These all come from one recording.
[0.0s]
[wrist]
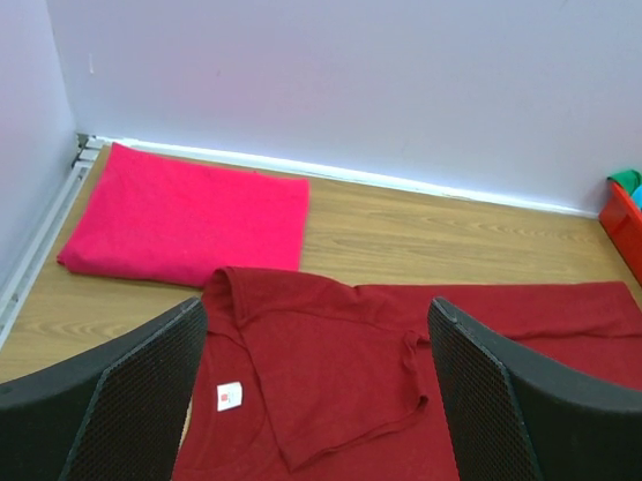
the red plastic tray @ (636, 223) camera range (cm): 72.9
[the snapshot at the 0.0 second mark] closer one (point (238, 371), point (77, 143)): point (238, 371)
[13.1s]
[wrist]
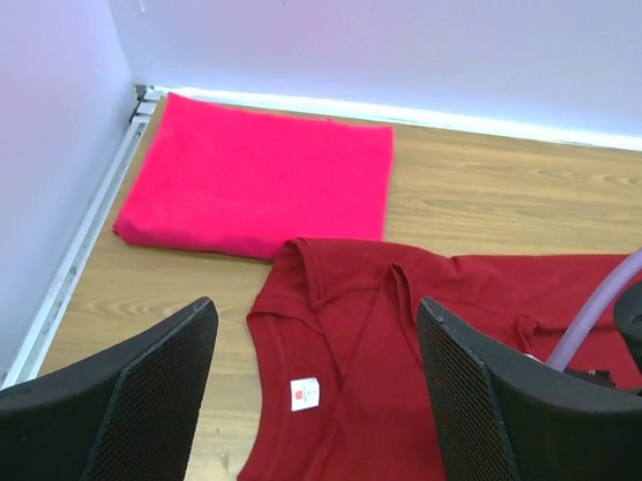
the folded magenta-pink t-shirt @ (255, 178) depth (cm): 50.1
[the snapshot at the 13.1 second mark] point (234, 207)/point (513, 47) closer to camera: point (234, 207)
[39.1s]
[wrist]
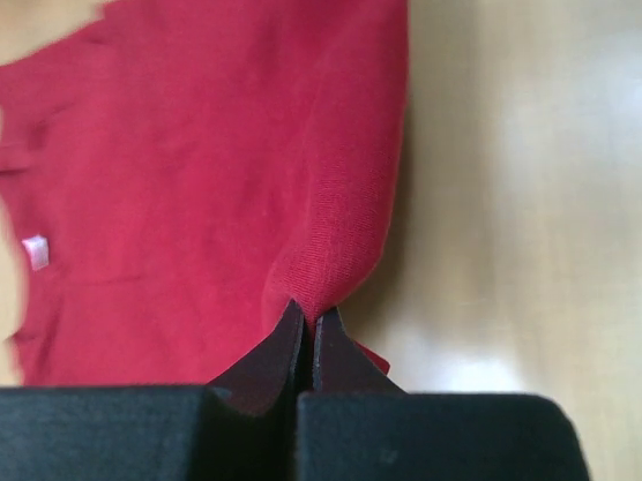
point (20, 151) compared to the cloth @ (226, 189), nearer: cloth @ (226, 189)
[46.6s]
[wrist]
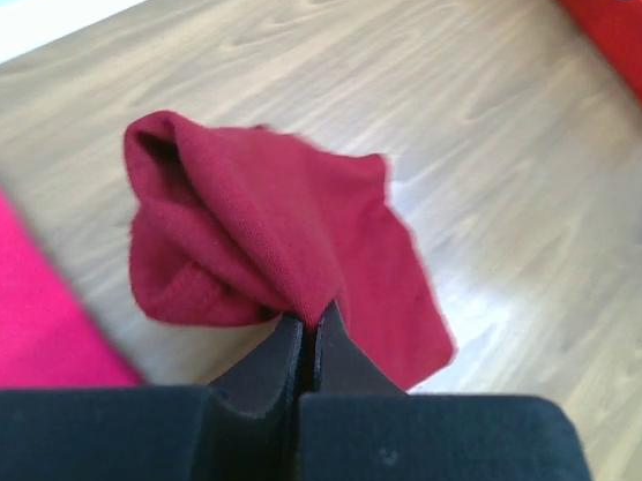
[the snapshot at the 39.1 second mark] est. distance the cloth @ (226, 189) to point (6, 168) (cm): 23.0
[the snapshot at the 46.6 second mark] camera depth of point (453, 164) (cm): 41.2
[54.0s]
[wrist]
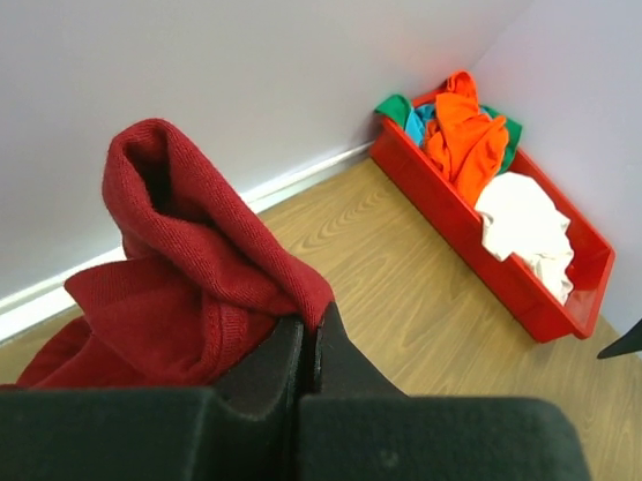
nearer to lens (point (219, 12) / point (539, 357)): point (219, 12)
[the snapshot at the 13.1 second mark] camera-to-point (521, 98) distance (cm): 61.8
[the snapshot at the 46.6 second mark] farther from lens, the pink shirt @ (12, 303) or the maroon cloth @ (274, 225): pink shirt
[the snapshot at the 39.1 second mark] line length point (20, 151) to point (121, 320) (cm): 17.7
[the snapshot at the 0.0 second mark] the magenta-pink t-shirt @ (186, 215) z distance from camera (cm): 58.7
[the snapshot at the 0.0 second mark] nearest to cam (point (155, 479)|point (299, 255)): point (155, 479)
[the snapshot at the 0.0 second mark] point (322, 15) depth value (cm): 59.6
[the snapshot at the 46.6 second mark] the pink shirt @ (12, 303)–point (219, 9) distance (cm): 27.5
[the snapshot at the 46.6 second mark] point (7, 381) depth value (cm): 25.2
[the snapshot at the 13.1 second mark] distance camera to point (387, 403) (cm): 38.6
